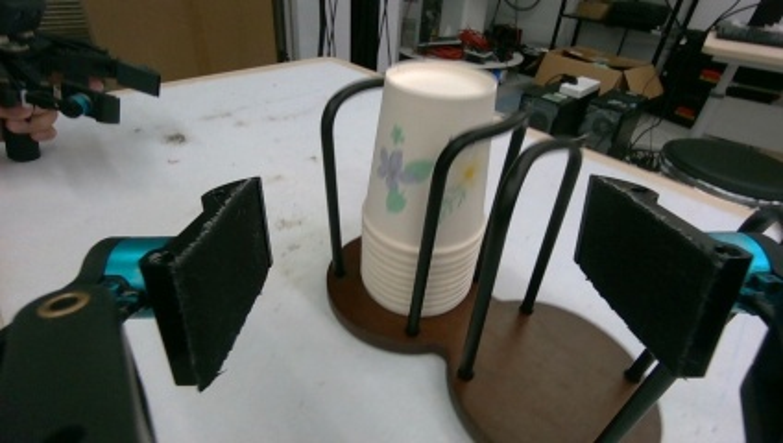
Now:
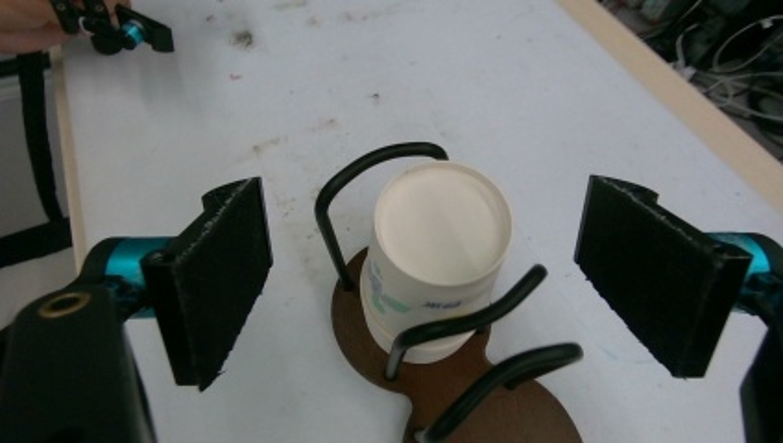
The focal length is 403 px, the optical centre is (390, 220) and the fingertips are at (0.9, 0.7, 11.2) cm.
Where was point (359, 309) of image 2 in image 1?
[361, 288]
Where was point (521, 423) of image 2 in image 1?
[553, 336]
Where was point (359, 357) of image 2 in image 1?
[373, 322]
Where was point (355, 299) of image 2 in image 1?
[353, 283]
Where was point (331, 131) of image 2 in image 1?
[280, 183]
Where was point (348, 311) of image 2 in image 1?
[348, 291]
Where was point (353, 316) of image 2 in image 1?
[355, 294]
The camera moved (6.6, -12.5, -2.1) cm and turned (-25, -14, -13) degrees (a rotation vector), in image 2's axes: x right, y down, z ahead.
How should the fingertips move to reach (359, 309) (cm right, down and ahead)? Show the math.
Match in image 1: (361, 288)
Lens distortion: small
With the camera's turn undone = (361, 288) rotated by (25, 14, 13) degrees = (467, 112)
Disparity in y = 112 - 309 = -197 px
Pixels from centre = 112 - 220 = -108 px
Depth = (focal length * move down - pixels from centre * move ahead) / disparity = (403 * (-12.5) - (-108) * (-2.1)) / (-197) = (-5037.5 - 226.8) / (-197) = -5264.3 / (-197) = 26.7 cm
Right of the camera = (x - centre x) * depth / focal length = (359 - 390) * 26.7 / 403 = -2.1 cm
Down from the camera = (y - centre y) * depth / focal length = (309 - 220) * 26.7 / 403 = 5.9 cm
From the fingertips = (right, down, depth) - fingertips = (-2.1, 5.9, 26.7) - (0.9, 0.7, 11.2) = (-3.0, 5.2, 15.5) cm
Is that point where the fingertips would close? no
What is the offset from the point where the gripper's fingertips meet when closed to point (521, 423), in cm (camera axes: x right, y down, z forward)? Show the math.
Match in image 1: (553, 336)
Lens distortion: small
With the camera's turn undone = (553, 336) rotated by (25, 14, 13) degrees = (657, 209)
Disparity in y = 209 - 423 = -214 px
Pixels from centre = 209 - 220 = -11 px
Depth = (focal length * move down - pixels from centre * move ahead) / disparity = (403 * (-12.5) - (-11) * (-2.1)) / (-214) = (-5037.5 - 23.1) / (-214) = -5060.6 / (-214) = 23.6 cm
Right of the camera = (x - centre x) * depth / focal length = (521 - 390) * 23.6 / 403 = 7.7 cm
Down from the camera = (y - centre y) * depth / focal length = (423 - 220) * 23.6 / 403 = 11.9 cm
From the fingertips = (right, down, depth) - fingertips = (7.7, 11.9, 23.6) - (0.9, 0.7, 11.2) = (6.8, 11.2, 12.4) cm
Is that point where the fingertips would close? no
